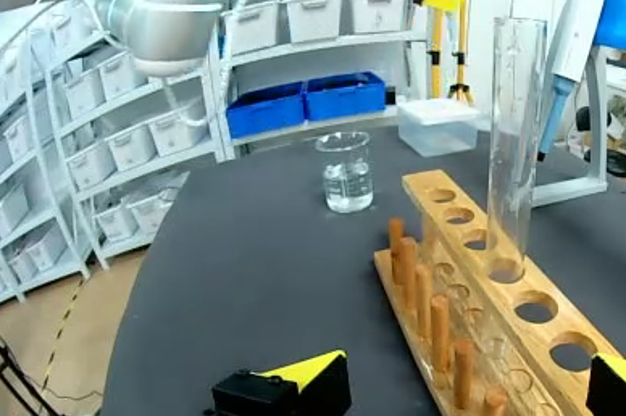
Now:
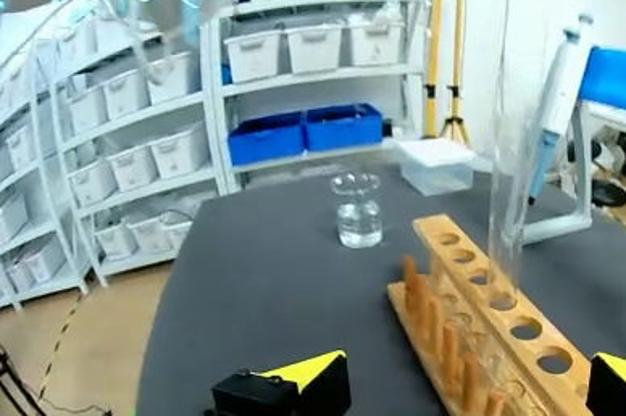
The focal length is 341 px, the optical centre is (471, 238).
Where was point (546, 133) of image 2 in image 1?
[558, 78]
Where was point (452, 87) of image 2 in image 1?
[457, 54]
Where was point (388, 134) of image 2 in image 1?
[391, 102]
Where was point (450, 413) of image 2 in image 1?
[441, 409]
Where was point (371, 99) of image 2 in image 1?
[374, 67]
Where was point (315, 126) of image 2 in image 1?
[315, 95]
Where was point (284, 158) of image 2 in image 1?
[285, 129]
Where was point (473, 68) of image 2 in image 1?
[479, 35]
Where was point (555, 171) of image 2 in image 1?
[563, 141]
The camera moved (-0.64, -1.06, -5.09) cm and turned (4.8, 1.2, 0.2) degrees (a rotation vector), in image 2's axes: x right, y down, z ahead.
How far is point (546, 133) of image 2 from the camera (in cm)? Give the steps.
Same point in image 1: (558, 78)
Lens distortion: too large to triangulate
Depth by eye ~ 35.5 cm
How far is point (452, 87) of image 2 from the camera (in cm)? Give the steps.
Same point in image 1: (457, 54)
Lens distortion: too large to triangulate
Depth by eye ~ 192.8 cm
